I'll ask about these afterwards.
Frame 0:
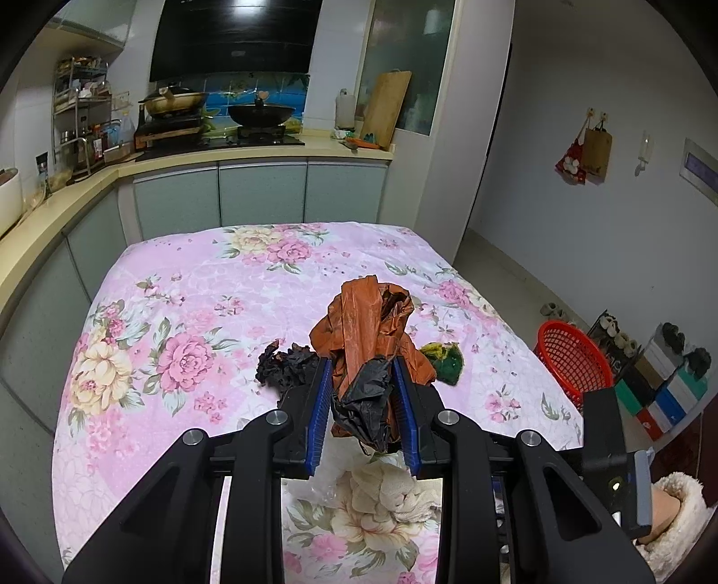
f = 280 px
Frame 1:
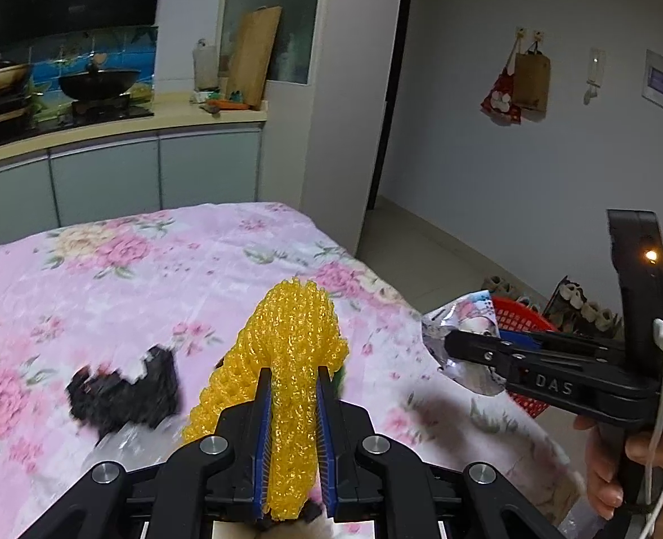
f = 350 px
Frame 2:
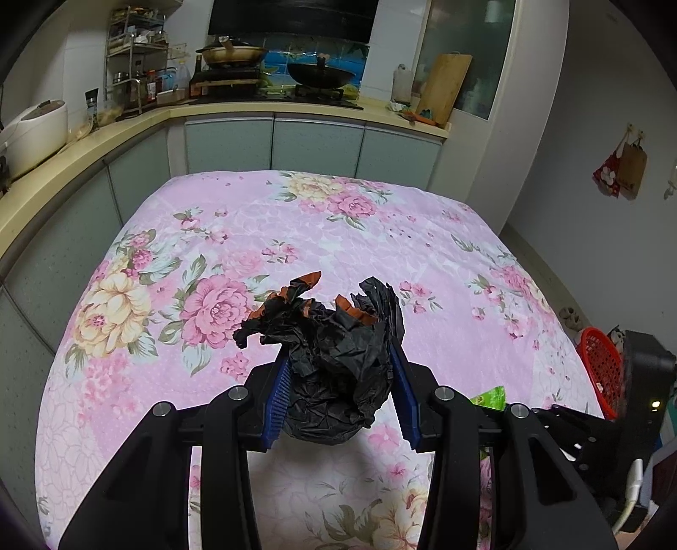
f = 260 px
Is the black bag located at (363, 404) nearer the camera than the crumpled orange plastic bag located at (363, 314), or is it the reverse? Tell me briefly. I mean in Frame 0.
The black bag is closer to the camera.
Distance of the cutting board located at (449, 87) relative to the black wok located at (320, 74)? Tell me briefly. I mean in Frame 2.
About 572 mm.
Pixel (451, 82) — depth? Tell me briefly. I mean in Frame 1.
Somewhere near 1968 mm.
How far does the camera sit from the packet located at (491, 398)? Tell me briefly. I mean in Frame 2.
Its depth is about 172 mm.
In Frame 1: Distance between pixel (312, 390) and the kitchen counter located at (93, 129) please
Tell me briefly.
I get 1090 mm.
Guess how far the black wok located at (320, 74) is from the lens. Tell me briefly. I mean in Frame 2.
Close to 857 mm.
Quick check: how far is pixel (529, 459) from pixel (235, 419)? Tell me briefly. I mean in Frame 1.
About 307 mm, straight-line.
